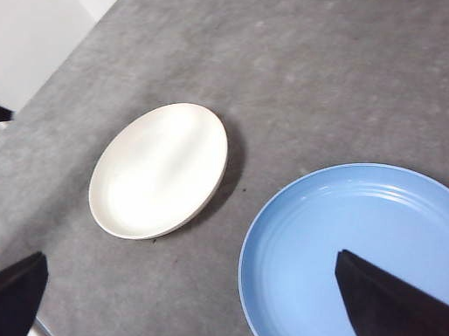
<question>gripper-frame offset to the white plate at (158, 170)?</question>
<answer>You'd move 4.3 cm left, 11.7 cm down and 37.6 cm forward.</answer>
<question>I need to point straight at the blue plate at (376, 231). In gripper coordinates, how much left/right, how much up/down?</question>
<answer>To line the gripper up with the blue plate at (376, 231) in its own frame, it should move 16.3 cm right and 10.6 cm down.</answer>
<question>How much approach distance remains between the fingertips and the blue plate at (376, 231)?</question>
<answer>About 20.0 cm.</answer>
